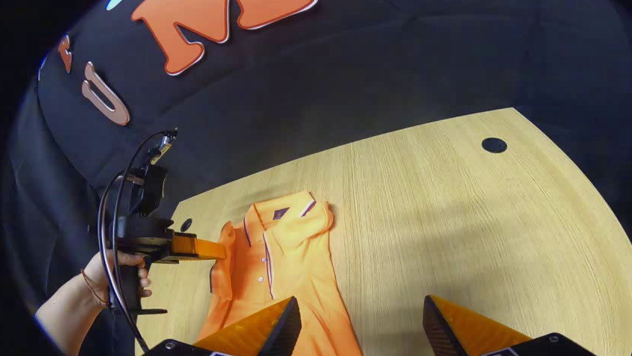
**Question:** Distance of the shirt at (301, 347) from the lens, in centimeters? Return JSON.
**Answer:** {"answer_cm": 25.7}

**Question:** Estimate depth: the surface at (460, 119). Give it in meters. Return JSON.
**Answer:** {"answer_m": 0.520}

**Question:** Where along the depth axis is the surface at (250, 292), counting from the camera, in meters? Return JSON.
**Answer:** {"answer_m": 0.371}

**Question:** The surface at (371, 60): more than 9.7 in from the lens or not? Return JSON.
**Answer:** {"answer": true}

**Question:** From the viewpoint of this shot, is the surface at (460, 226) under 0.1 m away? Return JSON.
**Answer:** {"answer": false}

